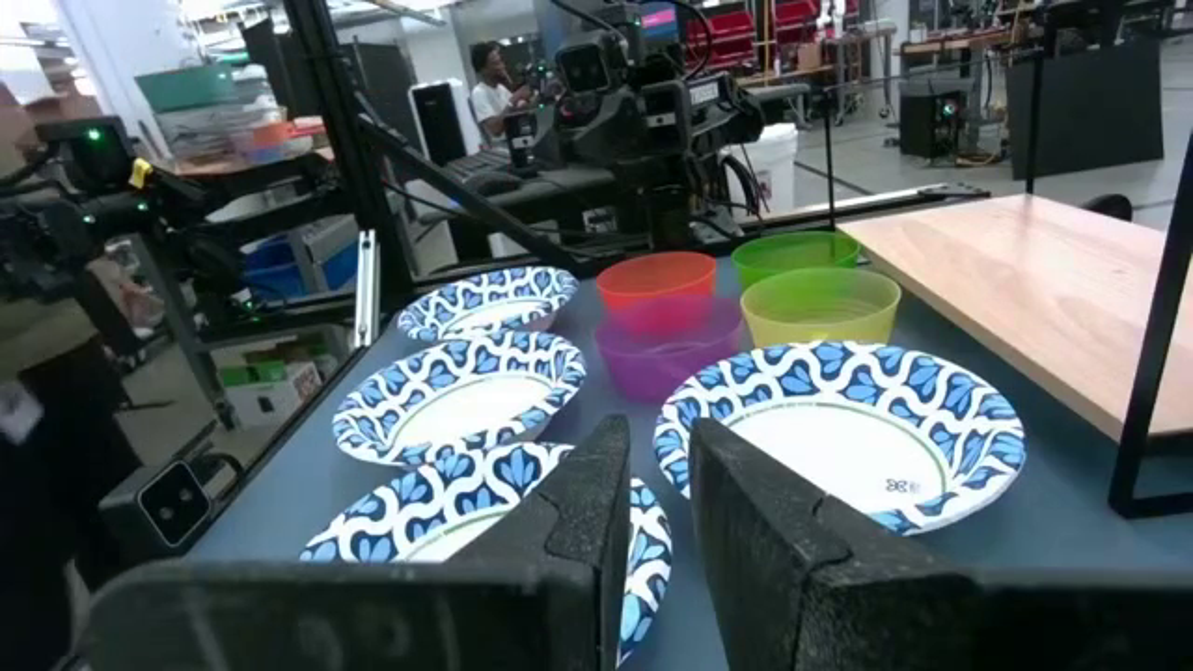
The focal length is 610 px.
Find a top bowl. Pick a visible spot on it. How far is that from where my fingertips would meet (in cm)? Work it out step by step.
Where the fingertips would meet: at (661, 442), depth ≈ 10.9 cm
Top bowl: at (653, 273), depth ≈ 63.9 cm
Forward = object depth - fingertip depth = 63.9 - 10.9 = 53.0 cm
Right of the fingertips ≈ 4.3 cm
Down from the fingertips ≈ -8.8 cm
Distance = √(forward² + right² + down²) = √(53.0² + 4.3² + (-8.8)²) = 53.9 cm
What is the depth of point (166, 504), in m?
0.371
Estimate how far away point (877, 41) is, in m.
4.176
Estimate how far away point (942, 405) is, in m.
0.324
